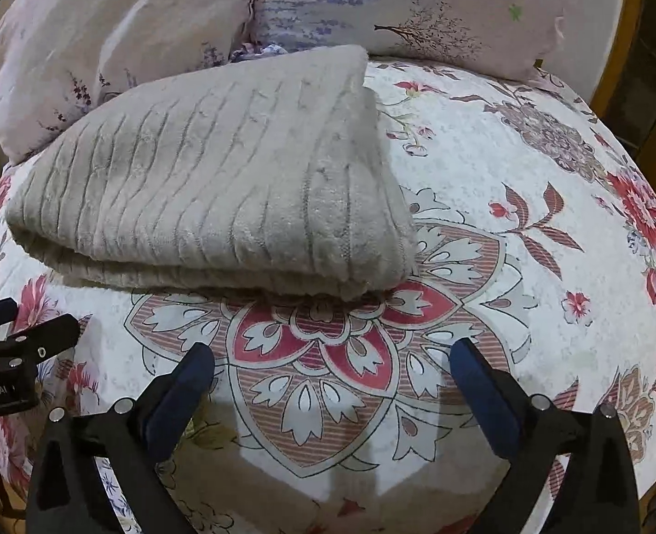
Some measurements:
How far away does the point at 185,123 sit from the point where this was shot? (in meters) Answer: 0.117
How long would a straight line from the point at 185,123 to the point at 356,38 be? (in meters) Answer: 0.250
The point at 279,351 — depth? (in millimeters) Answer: 113
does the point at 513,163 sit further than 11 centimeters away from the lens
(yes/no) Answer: Yes
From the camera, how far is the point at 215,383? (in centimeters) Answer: 10.6
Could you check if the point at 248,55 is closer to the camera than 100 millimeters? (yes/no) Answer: No
